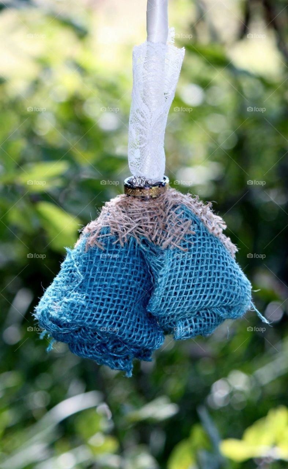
the green leaf @ (x=43, y=175) how wide
I need it in cm. roughly 2.2 cm
Given the black and gold ring and the green leaf @ (x=43, y=175), return the one farther from the camera. the green leaf
Determine the length of the black and gold ring. I need it in cm. roughly 2.2 cm
Give an estimate of the distance between the black and gold ring @ (x=145, y=187) and the green leaf @ (x=43, y=175). I need it in cm. roughly 20.7 cm
